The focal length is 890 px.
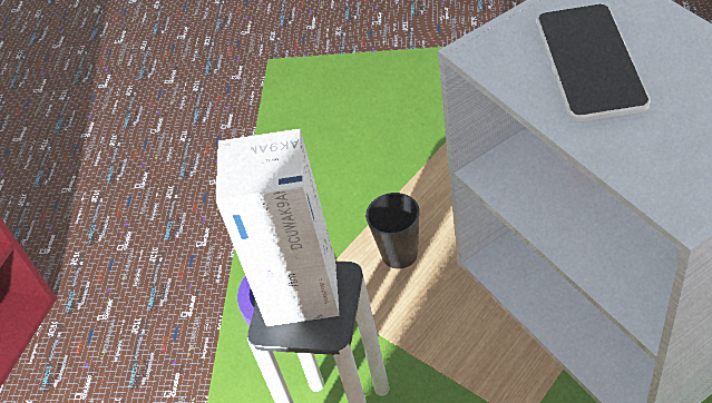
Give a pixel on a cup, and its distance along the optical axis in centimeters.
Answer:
[394,219], 117.1 centimeters

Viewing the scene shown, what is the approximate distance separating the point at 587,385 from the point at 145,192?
1730 millimetres

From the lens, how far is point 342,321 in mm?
840

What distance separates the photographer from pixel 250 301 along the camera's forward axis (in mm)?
1142

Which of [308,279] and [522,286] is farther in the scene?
[522,286]

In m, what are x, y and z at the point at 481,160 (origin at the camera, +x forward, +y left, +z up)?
(1.022, -0.146, 0.047)

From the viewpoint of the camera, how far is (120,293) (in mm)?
2283

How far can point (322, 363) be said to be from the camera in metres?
1.10

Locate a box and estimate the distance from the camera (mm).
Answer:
[278, 226], 736 mm

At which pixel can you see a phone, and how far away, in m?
[592, 64], 0.832 m

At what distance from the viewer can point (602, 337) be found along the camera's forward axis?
105.3 centimetres

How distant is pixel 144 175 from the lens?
254.4 cm

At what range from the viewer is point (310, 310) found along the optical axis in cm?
83.2

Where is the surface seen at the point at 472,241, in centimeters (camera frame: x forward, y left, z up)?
(113.3, -15.0, -5.1)

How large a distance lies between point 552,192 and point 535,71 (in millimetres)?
179

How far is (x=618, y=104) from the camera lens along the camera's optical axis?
79.4cm

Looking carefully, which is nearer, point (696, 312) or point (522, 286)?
point (696, 312)

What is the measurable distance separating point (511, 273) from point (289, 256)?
1.463ft

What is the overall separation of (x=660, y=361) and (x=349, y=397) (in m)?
0.30
